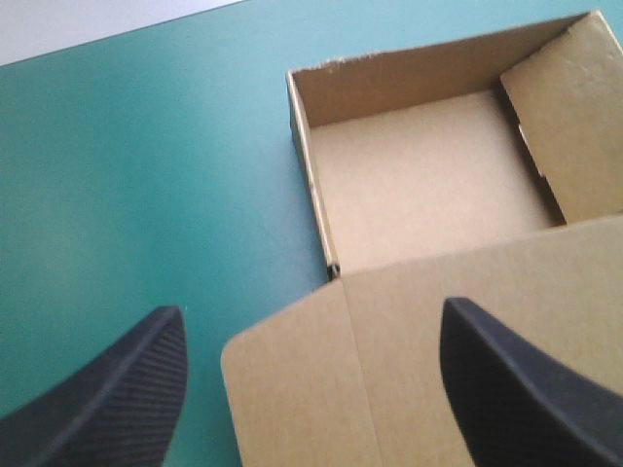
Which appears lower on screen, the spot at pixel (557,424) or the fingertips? the spot at pixel (557,424)
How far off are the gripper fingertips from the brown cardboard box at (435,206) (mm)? 367
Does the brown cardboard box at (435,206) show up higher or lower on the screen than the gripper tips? higher
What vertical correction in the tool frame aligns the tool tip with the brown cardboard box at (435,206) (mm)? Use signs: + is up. -90
